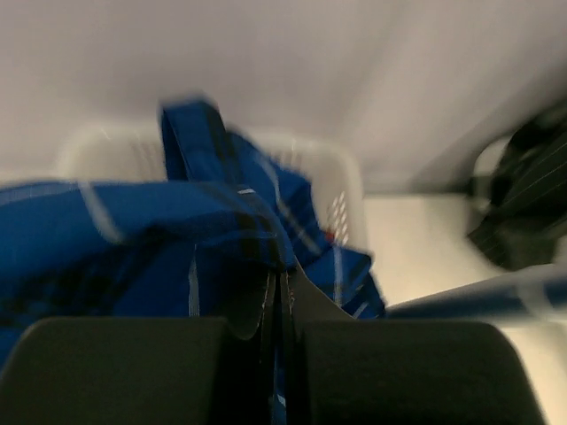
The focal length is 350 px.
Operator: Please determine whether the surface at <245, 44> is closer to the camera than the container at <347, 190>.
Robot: yep
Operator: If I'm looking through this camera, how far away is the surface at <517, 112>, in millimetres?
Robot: 323 mm
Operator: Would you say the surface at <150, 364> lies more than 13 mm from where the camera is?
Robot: yep
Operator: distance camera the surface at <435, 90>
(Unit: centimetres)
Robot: 29.3 cm
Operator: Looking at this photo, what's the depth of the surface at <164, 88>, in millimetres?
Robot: 273 mm
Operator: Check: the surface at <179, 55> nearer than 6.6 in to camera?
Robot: nope
